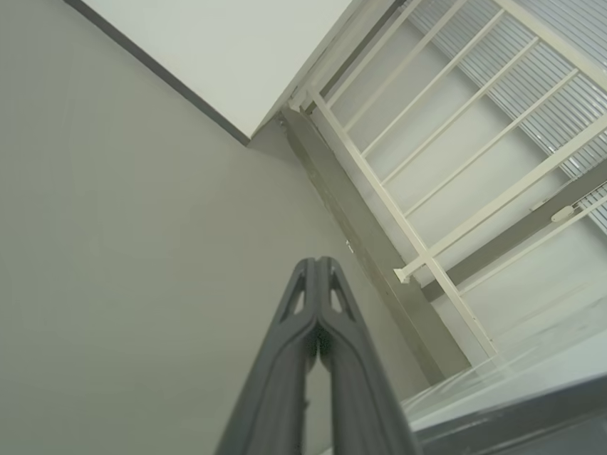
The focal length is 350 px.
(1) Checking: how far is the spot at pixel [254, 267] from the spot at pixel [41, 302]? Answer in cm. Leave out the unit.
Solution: 52.9
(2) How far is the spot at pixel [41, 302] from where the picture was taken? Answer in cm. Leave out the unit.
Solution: 63.4
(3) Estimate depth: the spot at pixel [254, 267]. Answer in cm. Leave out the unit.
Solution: 104.8
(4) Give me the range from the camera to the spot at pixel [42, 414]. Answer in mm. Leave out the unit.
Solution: 539
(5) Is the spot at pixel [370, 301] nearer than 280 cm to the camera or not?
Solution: yes
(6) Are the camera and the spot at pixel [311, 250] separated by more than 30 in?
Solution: yes
